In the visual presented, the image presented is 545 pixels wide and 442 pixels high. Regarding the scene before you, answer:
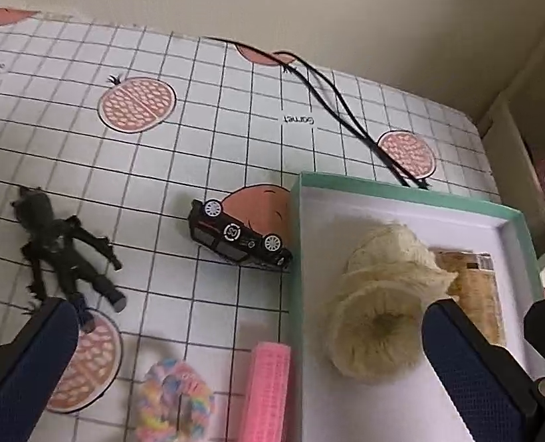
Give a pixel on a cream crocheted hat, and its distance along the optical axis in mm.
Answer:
[376, 307], 255 mm

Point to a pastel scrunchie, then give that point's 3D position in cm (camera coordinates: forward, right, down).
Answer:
[170, 403], at (19.5, -5.2, 9.7)

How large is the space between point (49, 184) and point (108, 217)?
2.10 inches

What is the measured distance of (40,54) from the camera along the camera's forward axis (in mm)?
323

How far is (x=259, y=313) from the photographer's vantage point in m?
0.266

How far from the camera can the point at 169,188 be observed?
0.293m

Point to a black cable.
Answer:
(367, 140)

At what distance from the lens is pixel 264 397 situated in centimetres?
21.6

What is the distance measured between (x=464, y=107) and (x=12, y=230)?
1.911 ft

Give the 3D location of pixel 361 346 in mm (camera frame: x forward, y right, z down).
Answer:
(253, 58, 82)

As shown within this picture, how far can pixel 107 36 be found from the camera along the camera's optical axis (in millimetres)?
357

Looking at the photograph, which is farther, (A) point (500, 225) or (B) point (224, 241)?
(A) point (500, 225)

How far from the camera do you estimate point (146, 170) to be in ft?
0.971

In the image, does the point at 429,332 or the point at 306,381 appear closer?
the point at 429,332

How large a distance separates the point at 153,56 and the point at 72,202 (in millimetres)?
178

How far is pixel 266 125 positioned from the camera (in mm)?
354

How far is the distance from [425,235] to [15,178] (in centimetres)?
33.1

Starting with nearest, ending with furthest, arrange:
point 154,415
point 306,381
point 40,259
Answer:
point 154,415 → point 40,259 → point 306,381

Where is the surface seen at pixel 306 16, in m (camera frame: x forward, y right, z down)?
(0.443, 0.043, -0.241)

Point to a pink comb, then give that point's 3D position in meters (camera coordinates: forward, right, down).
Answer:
(263, 420), at (0.209, -0.004, 0.111)

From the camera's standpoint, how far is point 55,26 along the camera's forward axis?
347mm

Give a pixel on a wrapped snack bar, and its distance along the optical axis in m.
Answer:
[472, 294], 0.288 m

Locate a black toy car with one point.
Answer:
[240, 237]
